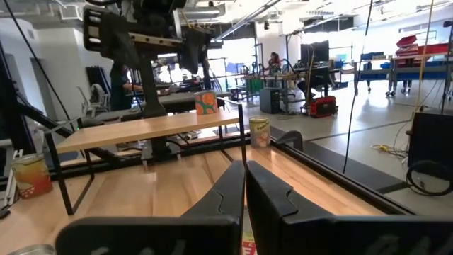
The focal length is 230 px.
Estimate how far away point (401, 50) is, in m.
4.93
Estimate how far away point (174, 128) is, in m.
0.51
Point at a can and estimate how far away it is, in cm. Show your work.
Pixel: (30, 170)
Edges: (26, 155), (37, 195)
Apparent size = √((37 − 26)² + (195 − 155)²) = 41 px
Real size ≈ 10.4 cm
Distance = focal length × real size ÷ apparent size = 230 × 10.4 ÷ 41 = 58.3 cm
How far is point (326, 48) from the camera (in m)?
4.34
